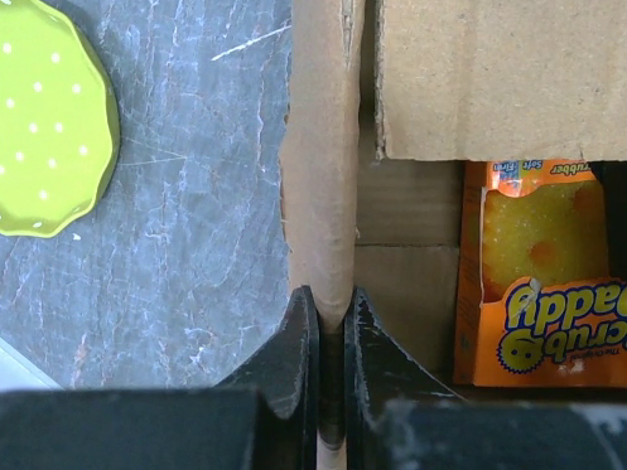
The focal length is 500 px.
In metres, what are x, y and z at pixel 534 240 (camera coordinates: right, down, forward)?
(0.112, 0.003, 0.245)

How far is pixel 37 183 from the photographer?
0.430 meters

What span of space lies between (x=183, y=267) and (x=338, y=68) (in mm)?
337

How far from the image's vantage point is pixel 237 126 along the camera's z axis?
14.46 inches

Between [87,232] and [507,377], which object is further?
[87,232]

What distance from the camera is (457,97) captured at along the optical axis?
102 mm

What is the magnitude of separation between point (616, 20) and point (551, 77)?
0.052ft

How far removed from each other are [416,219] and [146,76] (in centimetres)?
24.0

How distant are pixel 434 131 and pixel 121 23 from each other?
0.351 m

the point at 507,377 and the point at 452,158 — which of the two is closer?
the point at 452,158

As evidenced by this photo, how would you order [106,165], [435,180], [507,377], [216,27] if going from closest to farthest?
1. [507,377]
2. [435,180]
3. [216,27]
4. [106,165]

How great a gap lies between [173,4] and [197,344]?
268 mm

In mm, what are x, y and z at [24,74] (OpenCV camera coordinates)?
(-232, -129, 408)

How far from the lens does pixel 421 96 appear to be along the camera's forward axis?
0.102m

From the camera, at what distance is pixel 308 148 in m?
0.117

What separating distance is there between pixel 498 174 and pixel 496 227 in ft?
0.089

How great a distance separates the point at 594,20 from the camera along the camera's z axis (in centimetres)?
9.5

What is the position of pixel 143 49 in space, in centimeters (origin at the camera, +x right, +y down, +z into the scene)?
(-12.8, -14.0, 37.8)

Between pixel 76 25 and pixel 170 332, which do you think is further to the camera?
pixel 170 332

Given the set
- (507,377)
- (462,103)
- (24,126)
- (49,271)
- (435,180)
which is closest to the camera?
(462,103)

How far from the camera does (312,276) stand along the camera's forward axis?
128 millimetres

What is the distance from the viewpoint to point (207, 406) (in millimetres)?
34

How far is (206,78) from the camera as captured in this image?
0.367m
